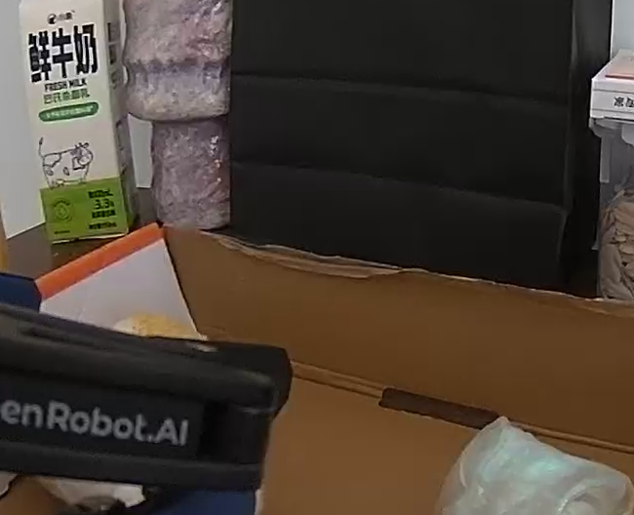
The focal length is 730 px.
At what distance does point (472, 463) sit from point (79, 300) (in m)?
0.21

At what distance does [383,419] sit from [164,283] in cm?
13.9

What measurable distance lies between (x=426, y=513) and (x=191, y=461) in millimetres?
183

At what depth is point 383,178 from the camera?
476mm

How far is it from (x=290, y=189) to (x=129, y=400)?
0.42m

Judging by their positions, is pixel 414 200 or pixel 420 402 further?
pixel 414 200

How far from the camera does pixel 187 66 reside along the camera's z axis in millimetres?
533

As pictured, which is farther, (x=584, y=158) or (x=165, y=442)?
(x=584, y=158)

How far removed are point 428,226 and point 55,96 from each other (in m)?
0.32

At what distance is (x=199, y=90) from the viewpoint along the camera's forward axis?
53.8 cm

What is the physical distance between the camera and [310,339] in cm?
35.7

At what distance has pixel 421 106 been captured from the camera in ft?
1.46

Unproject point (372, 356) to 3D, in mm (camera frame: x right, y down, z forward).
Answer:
(25, 46, 339)

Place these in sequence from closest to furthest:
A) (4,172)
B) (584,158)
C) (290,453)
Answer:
(290,453)
(584,158)
(4,172)

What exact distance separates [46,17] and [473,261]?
1.242ft

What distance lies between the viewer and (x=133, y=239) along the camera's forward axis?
366mm

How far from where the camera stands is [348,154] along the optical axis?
486 millimetres

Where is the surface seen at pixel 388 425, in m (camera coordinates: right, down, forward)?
(0.031, 0.076, 0.321)

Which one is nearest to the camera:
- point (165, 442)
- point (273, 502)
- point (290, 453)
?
point (165, 442)

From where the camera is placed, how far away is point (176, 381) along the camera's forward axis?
0.341 ft

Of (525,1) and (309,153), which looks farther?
(309,153)

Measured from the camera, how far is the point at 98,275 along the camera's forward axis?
34.6cm

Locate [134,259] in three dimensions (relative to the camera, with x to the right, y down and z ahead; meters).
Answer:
(-0.095, 0.001, 0.366)
